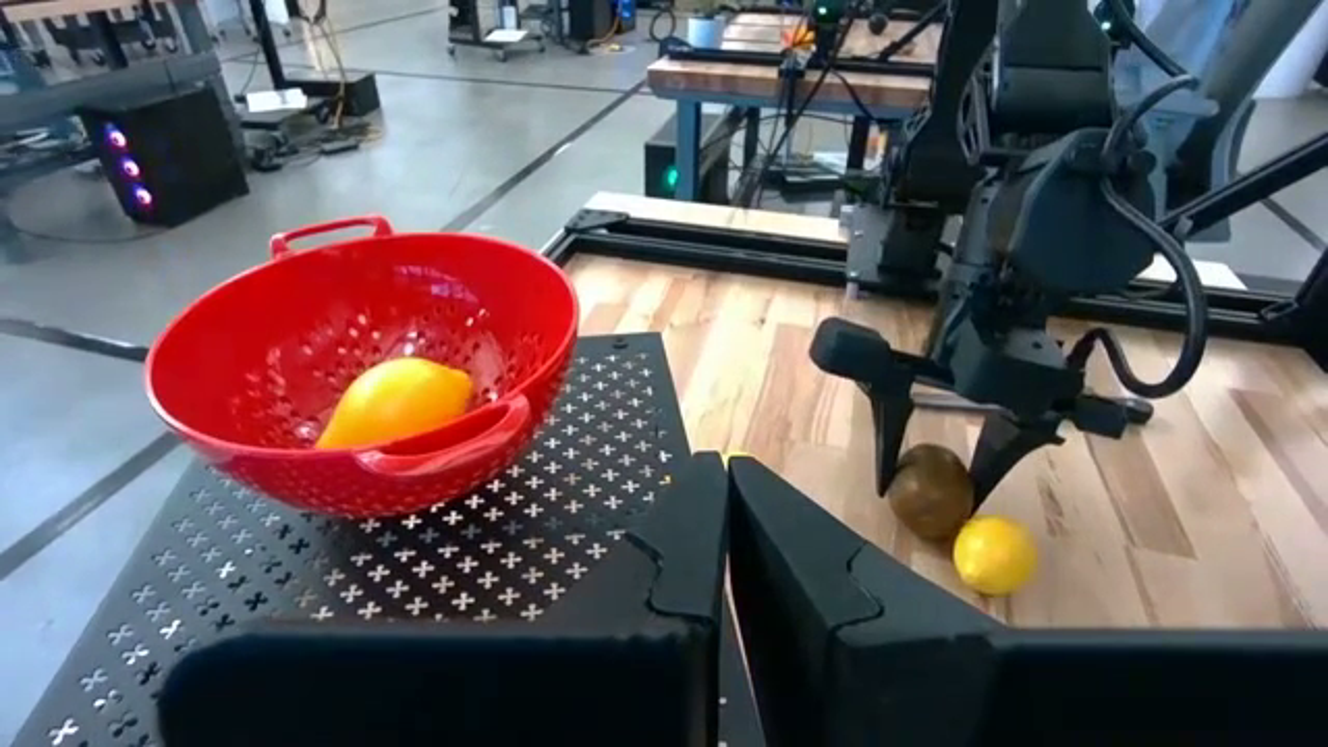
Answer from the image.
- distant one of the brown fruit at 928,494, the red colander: The brown fruit
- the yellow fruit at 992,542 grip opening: 5cm
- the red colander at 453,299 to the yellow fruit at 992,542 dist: 33cm
